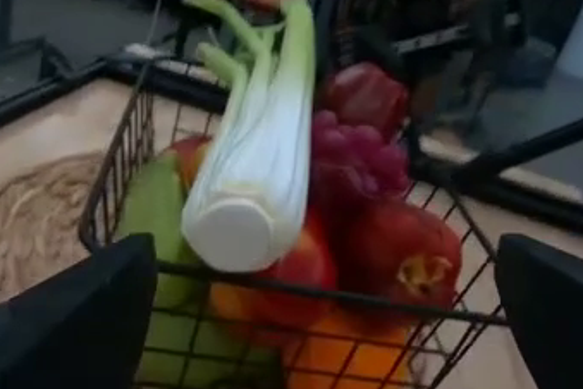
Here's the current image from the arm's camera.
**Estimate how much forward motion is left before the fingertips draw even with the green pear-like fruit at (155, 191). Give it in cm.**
21 cm

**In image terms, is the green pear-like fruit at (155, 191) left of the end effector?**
yes

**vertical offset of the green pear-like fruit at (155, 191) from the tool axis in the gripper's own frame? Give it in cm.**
7 cm down

